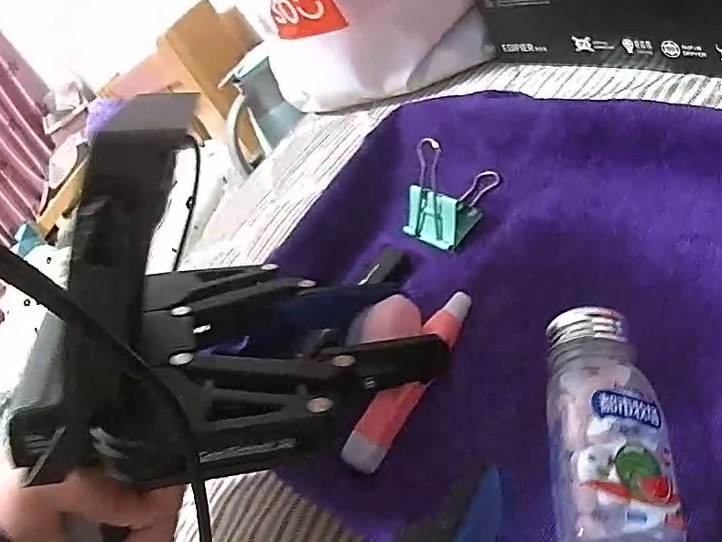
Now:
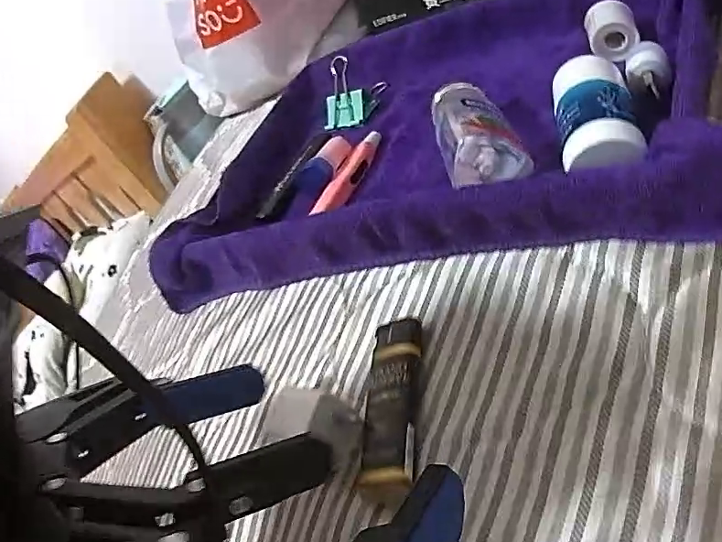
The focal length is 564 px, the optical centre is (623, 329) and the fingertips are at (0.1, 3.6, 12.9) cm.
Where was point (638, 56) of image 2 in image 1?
out of view
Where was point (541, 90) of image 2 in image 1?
[721, 318]
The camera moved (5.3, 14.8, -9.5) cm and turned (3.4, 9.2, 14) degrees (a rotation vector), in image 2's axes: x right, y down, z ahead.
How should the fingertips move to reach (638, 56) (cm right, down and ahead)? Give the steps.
Match in image 1: out of view, so can't triangulate
Estimated depth ≈ 26.1 cm
Right of the camera ≈ 0.8 cm
Down from the camera ≈ -13.8 cm
Offset = (right, down, depth) − fingertips = (0.8, -13.8, 26.1) − (0.1, 3.6, 12.9) = (0.7, -17.4, 13.2) cm
Between the fingers? no
